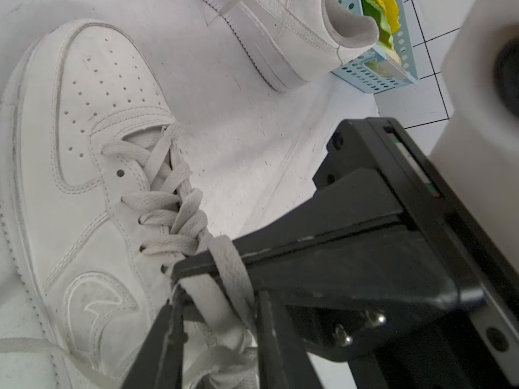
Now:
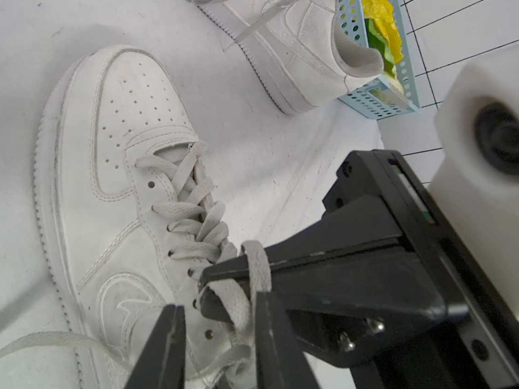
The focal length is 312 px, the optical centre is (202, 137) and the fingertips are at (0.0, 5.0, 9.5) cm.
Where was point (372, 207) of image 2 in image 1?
[367, 182]
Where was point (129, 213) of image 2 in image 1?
[96, 205]
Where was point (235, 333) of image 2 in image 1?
[212, 334]
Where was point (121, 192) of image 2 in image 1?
[87, 183]
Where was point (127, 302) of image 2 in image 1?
[95, 303]
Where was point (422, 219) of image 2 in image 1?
[425, 192]
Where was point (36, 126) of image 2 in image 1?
out of view
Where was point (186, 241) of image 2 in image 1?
[159, 235]
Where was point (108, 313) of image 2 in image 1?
[75, 316]
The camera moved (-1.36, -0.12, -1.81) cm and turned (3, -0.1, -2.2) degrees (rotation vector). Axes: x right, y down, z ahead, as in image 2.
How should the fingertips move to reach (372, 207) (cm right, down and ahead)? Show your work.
In image 1: (367, 182)
Lens distortion: small
Corrected for the turn = (367, 182) rotated by (-3, 0.1, 2.2) degrees = (367, 205)
Parallax in x = 367 − 372 = -5 px, too small to triangulate
Depth by eye ≈ 13.1 cm
Right of the camera ≈ 7.1 cm
Down from the camera ≈ 2.7 cm
Offset = (right, down, depth) − fingertips = (7.1, 2.7, 13.1) − (0.0, 5.0, 9.5) = (7.1, -2.3, 3.6) cm
Between the fingers? no
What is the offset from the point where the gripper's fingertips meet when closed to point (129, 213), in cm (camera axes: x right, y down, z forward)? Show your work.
In image 1: (96, 205)
Lens distortion: small
Corrected for the turn = (96, 205) rotated by (-3, 0.1, 2.2) degrees = (92, 218)
Parallax in x = 92 − 129 = -37 px
Pixels from centre = 92 − 202 = -110 px
Depth = (focal length × move right − pixels from centre × move ahead) ÷ parallax = (312 × (-1.36) − (-110) × (-1.81)) ÷ (-37) = (-424.32 − 199.1) ÷ (-37) = -623.42 ÷ (-37) = 16.8 cm
Right of the camera ≈ -3.9 cm
Down from the camera ≈ 3.8 cm
Offset = (right, down, depth) − fingertips = (-3.9, 3.8, 16.8) − (0.0, 5.0, 9.5) = (-3.9, -1.2, 7.3) cm
Between the fingers? no
